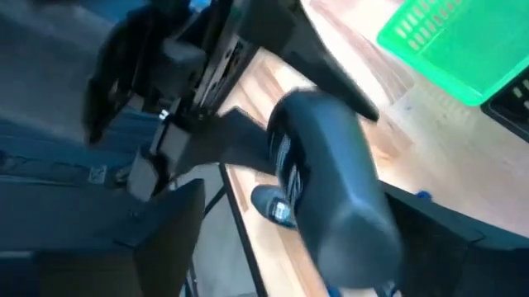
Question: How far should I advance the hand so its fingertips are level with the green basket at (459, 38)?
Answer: Only counting the approach direction, the green basket is forward of the fingertip plane by 173 mm.

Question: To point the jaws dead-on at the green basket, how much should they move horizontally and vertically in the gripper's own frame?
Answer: To line the gripper up with the green basket, it should move 173 mm right and 64 mm up.

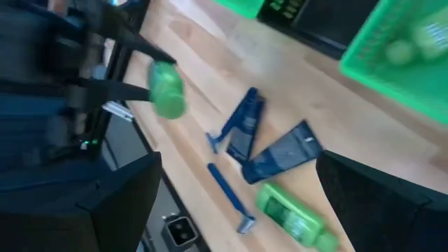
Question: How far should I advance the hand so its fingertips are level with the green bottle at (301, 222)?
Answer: Only counting the approach direction, the green bottle at (301, 222) is forward of the fingertip plane by 97 mm.

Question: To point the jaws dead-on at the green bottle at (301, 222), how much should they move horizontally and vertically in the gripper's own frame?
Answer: To line the gripper up with the green bottle at (301, 222), it should move 74 mm right and 130 mm down.

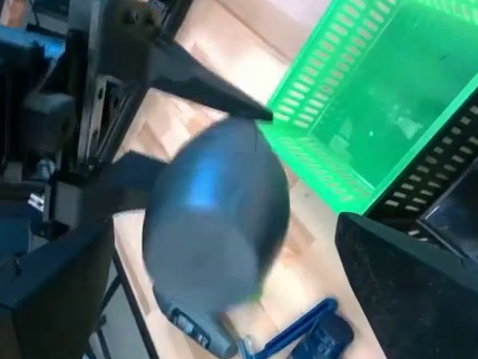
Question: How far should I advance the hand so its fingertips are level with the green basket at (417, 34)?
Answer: Only counting the approach direction, the green basket is forward of the fingertip plane by 183 mm.

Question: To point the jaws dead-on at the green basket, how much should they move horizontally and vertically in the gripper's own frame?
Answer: To line the gripper up with the green basket, it should move 147 mm right and 58 mm up.

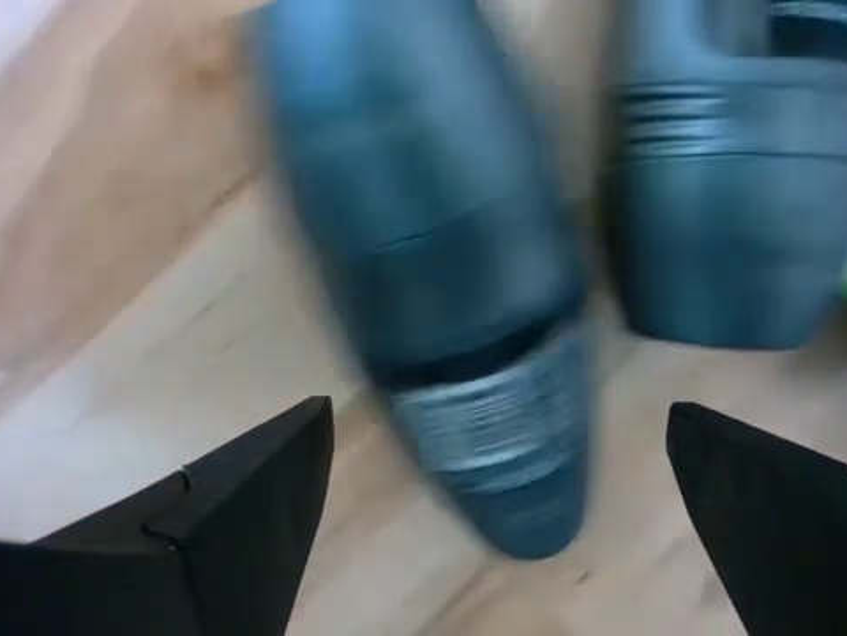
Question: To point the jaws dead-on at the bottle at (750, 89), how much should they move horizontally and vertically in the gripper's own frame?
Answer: To line the gripper up with the bottle at (750, 89), it should move 35 mm right and 59 mm up.

